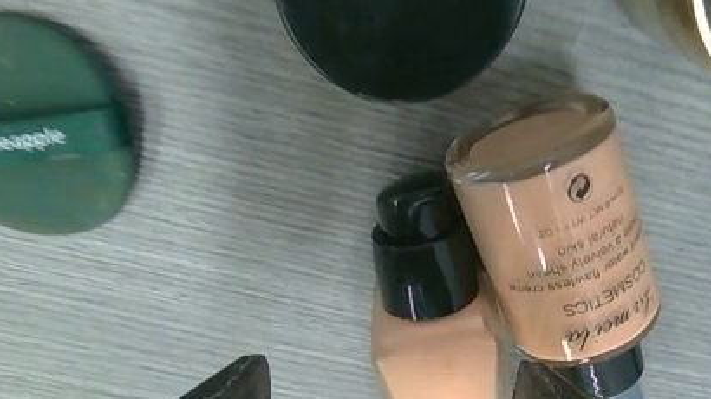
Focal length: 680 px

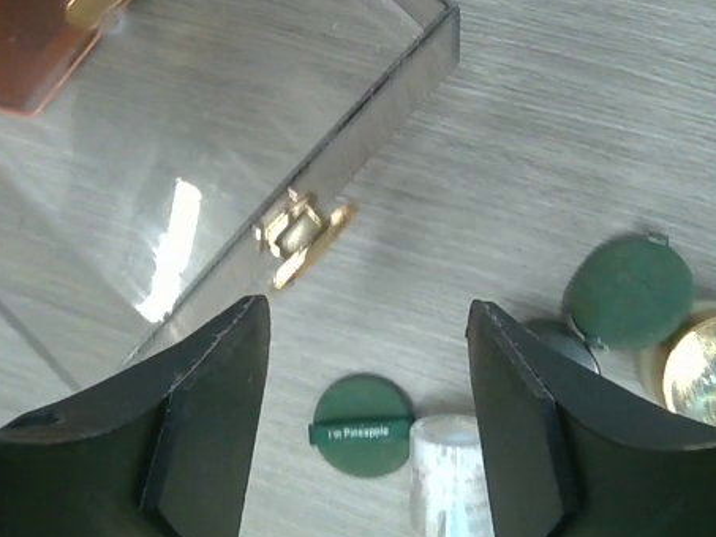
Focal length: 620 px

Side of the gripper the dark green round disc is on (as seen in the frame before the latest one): left
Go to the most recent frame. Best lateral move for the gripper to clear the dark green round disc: left.
